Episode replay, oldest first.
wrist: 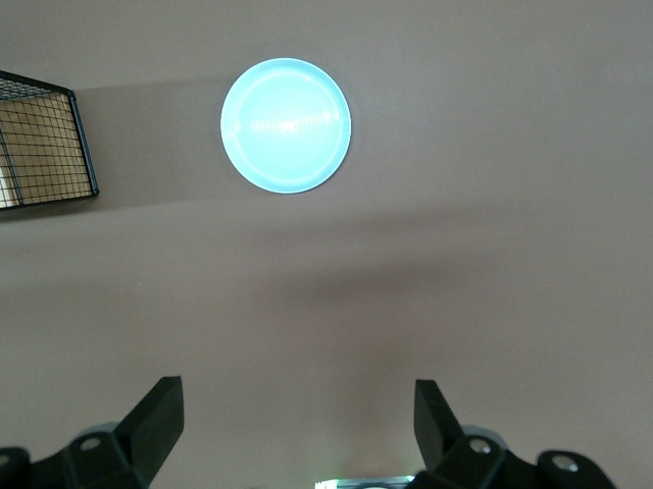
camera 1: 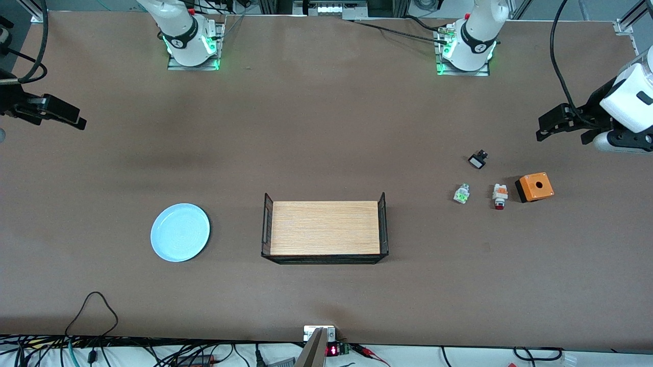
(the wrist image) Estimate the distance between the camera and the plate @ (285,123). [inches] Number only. 22.5
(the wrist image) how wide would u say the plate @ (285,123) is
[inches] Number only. 7.3
